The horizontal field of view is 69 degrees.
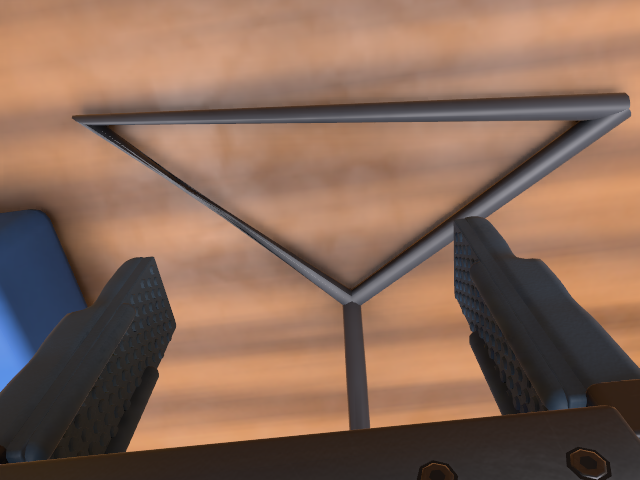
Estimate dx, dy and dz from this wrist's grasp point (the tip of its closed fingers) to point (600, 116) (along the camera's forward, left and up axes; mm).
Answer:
(53, -128, 66)

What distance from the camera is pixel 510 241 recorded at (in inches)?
9.64

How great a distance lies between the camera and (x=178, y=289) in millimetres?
257

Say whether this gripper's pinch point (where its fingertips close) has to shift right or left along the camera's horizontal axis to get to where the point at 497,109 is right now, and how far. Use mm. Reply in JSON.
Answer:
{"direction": "right", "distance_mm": 81}

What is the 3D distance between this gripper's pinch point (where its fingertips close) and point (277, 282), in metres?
0.105

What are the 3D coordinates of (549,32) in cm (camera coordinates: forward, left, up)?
(20.1, -9.9, 8.9)

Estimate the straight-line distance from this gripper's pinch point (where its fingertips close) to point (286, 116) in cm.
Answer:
8.4

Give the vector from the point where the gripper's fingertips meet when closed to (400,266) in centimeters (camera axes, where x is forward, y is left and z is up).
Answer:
(8.5, -4.5, -0.2)

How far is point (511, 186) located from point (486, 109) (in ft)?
0.130

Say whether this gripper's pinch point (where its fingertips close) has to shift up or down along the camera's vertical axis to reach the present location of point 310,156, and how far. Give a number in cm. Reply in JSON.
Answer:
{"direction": "up", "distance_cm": 5.2}

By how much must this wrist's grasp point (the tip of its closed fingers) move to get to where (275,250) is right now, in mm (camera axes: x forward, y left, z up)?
(85, 18, 6)

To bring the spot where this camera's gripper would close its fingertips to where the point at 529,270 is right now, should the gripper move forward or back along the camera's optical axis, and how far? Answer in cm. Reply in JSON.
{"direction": "back", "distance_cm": 4.2}

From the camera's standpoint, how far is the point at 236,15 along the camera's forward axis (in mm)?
197

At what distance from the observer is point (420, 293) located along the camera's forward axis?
0.259 m

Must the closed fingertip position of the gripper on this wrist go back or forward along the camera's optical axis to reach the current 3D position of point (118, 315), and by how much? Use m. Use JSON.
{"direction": "back", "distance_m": 0.033}

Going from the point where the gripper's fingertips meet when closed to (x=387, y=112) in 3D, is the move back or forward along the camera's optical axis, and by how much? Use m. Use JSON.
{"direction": "forward", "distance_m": 0.051}

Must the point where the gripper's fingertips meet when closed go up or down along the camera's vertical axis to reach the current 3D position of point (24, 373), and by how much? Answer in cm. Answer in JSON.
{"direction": "down", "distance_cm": 1.8}

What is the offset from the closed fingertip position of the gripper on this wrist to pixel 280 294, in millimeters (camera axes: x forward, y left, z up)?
(106, 18, -19)

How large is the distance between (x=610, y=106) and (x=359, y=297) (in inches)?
5.67

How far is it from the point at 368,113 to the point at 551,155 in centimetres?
8.7
